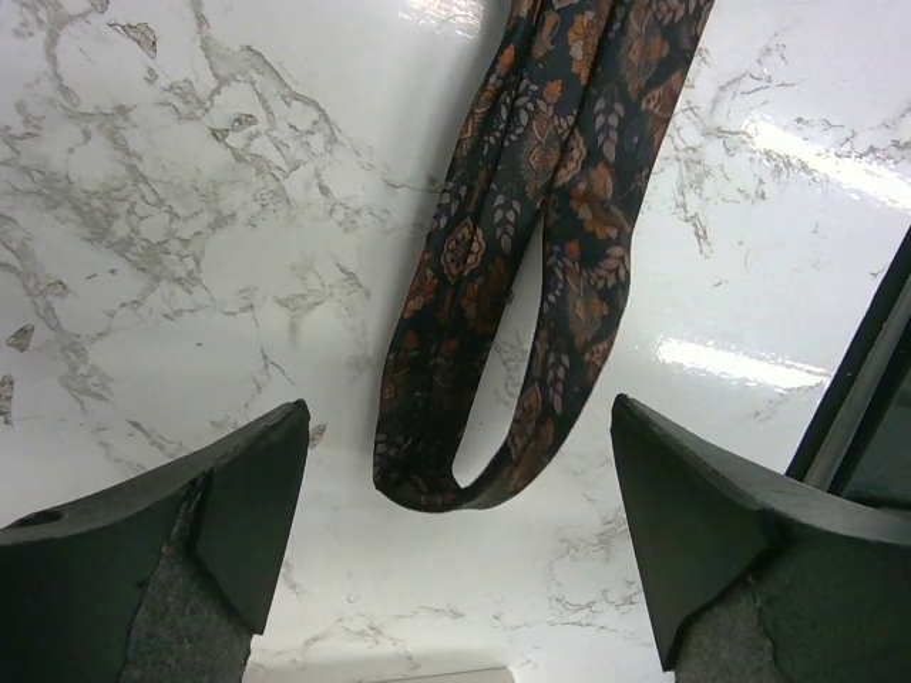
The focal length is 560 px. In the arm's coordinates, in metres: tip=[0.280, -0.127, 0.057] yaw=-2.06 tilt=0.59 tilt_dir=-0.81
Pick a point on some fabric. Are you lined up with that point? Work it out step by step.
Fabric: pixel (561, 135)
Going straight down, the gripper lands at: (433, 359)
Offset right in the image ≈ 0.043 m
Offset up in the image ≈ 0.070 m
Image right, in the arm's axes = (cos(yaw), sin(yaw)) = (cos(-2.06), sin(-2.06)) = (-0.470, -0.883)
Image up, in the arm's axes = (-sin(yaw), cos(yaw)) = (0.883, -0.470)
Move = offset right × image right + offset up × image up = 0.043 × (-0.470, -0.883) + 0.070 × (0.883, -0.470) = (0.042, -0.071) m
Target = tip + move = (0.280, -0.127) + (0.042, -0.071) = (0.322, -0.198) m
Length of the move = √(0.042² + (-0.071)²) = 0.082 m
Lined up (within 0.02 m)? 0.082 ≥ 0.02, so no
